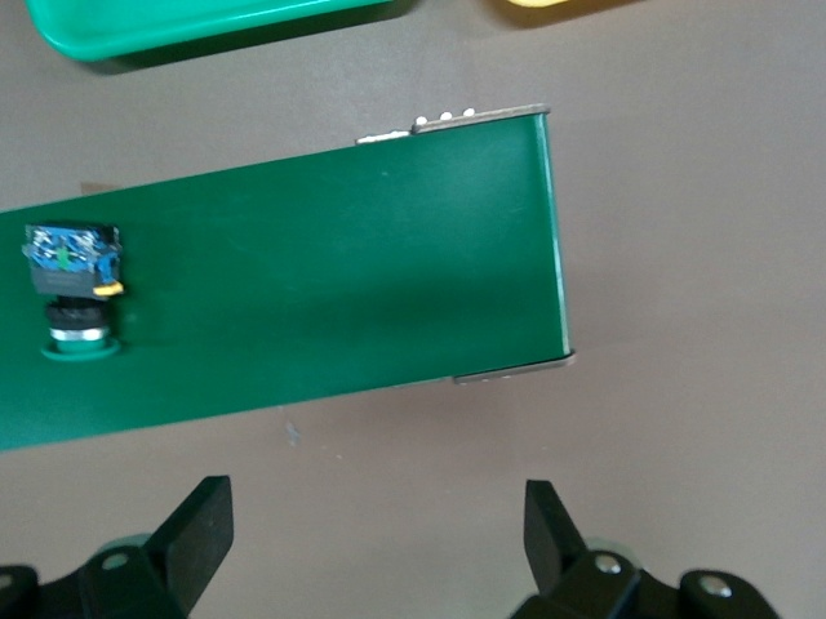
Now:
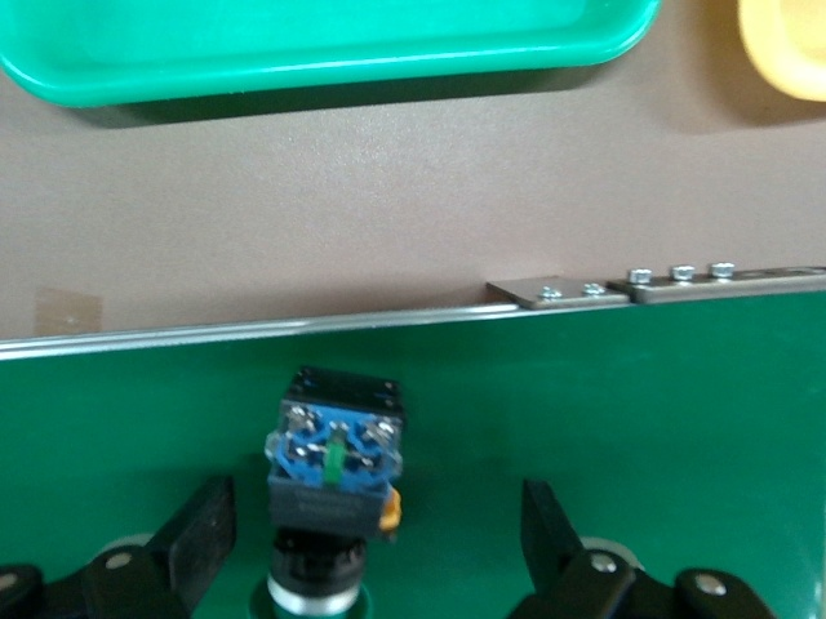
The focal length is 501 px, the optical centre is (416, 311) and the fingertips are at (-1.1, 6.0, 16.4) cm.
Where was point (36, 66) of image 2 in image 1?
[62, 36]
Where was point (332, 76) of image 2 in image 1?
[239, 24]
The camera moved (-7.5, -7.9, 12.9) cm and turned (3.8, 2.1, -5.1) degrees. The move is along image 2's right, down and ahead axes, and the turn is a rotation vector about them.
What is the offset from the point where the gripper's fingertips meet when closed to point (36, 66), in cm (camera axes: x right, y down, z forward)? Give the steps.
Match in image 1: (62, 36)
Lens distortion: small
With the camera's turn undone = (62, 36) rotated by (-3.8, -2.1, 5.1) degrees = (72, 41)
Disparity in x = 72 - 36 = 36 px
Pixels from centre = 72 - 416 = -344 px
Depth = (focal length * move right - pixels from centre * move ahead) / disparity = (501 * (-7.5) - (-344) * 12.9) / 36 = (-3757.5 - (-4437.6)) / 36 = 680.1 / 36 = 18.9 cm
Right of the camera: about -14.5 cm
Down from the camera: about -9.4 cm
From the fingertips = (right, down, depth) - fingertips = (-14.5, -9.4, 18.9) - (-1.1, 6.0, 16.4) = (-13.4, -15.4, 2.5) cm
Would closing now pinch that exact spot? no
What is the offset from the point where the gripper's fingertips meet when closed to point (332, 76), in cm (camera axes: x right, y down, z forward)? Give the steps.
Match in image 1: (239, 24)
Lens distortion: small
With the camera's turn undone = (239, 24) rotated by (-3.8, -2.1, 5.1) degrees = (249, 48)
Disparity in x = 249 - 332 = -83 px
Pixels from centre = 249 - 416 = -167 px
Depth = (focal length * move right - pixels from centre * move ahead) / disparity = (501 * (-7.5) - (-167) * 12.9) / (-83) = (-3757.5 - (-2154.3)) / (-83) = -1603.2 / (-83) = 19.3 cm
Right of the camera = (x - centre x) * depth / focal length = (332 - 416) * 19.3 / 501 = -3.2 cm
Down from the camera = (y - centre y) * depth / focal length = (76 - 311) * 19.3 / 501 = -9.1 cm
From the fingertips = (right, down, depth) - fingertips = (-3.2, -9.1, 19.3) - (-1.1, 6.0, 16.4) = (-2.1, -15.1, 2.9) cm
Would closing now pinch that exact spot? no
